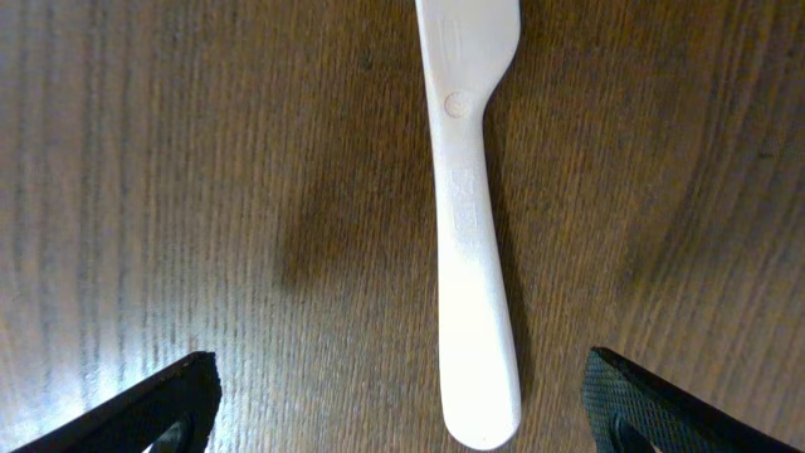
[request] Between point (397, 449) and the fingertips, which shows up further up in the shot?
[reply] the fingertips
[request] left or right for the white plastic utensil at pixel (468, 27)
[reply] right
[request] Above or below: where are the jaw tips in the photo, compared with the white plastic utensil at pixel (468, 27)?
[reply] below
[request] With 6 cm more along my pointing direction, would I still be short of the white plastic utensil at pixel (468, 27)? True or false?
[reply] false
